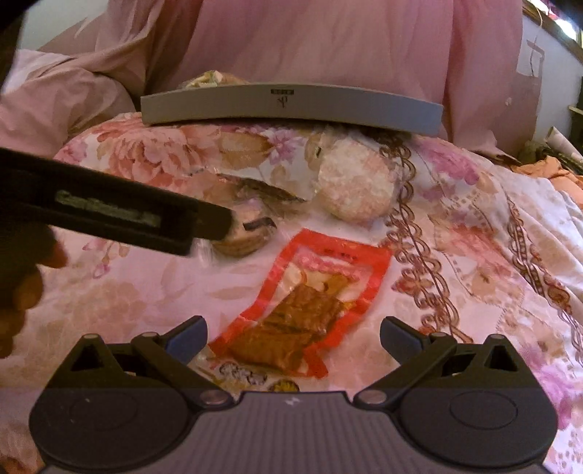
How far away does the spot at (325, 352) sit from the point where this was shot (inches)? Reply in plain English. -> 5.6 inches or so.
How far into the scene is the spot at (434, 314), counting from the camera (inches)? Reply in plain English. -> 6.6 inches.
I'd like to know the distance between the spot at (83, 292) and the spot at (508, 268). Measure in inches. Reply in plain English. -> Close to 15.4 inches.
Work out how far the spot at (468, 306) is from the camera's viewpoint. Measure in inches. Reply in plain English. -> I'd estimate 6.9 inches.
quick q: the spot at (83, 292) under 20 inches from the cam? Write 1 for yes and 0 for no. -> 1
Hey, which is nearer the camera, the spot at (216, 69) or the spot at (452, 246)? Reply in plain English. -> I'd say the spot at (452, 246).
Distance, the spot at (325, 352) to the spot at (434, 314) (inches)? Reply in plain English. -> They're about 3.4 inches apart.
